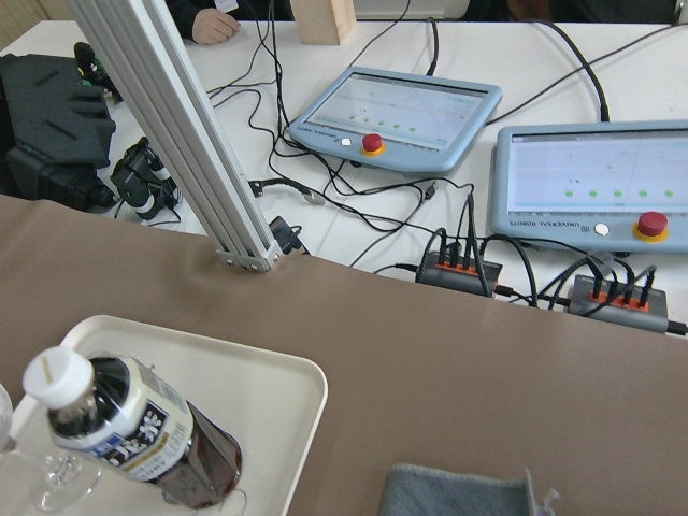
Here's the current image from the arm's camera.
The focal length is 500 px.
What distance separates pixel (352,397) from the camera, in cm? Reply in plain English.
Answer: The depth at pixel (352,397) is 42.3 cm.
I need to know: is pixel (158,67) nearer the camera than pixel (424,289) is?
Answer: yes
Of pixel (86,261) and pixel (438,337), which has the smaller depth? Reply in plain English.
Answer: Of pixel (86,261) and pixel (438,337), nearest the camera position is pixel (438,337).
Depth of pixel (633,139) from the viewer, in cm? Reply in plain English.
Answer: From the viewpoint of this photo, pixel (633,139) is 62.1 cm away.
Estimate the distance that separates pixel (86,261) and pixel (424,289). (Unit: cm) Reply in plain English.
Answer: Pixel (86,261) and pixel (424,289) are 37.6 cm apart.
